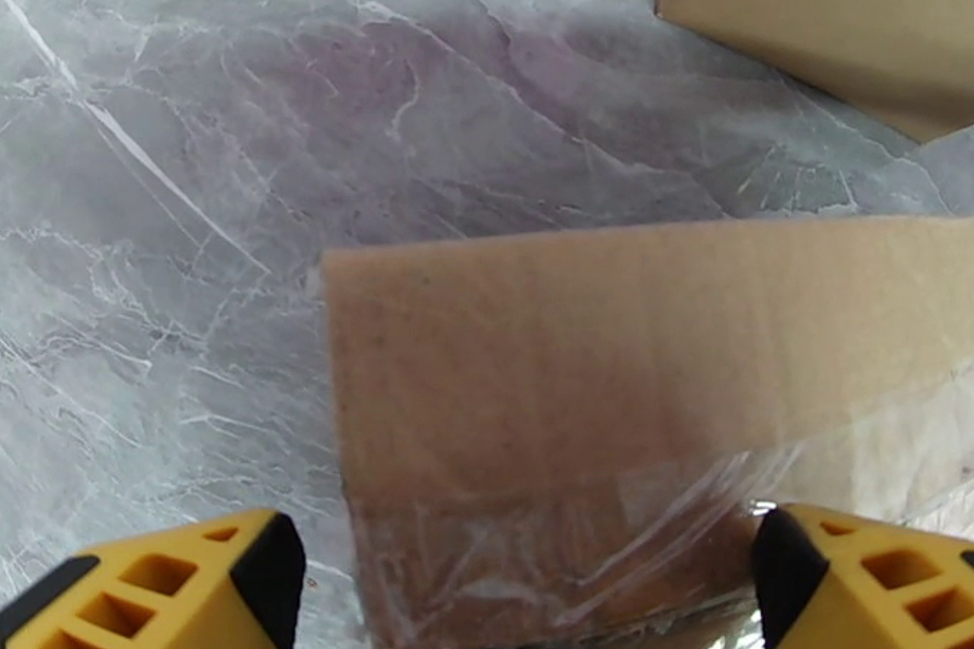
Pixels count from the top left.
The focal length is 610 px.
| wrist-cam TCP alignment to the cardboard box @ (569,410) | 0.3 cm right; 1.6 cm up |
| the cardboard box @ (569,410) axial distance ahead of gripper | 1.5 cm |
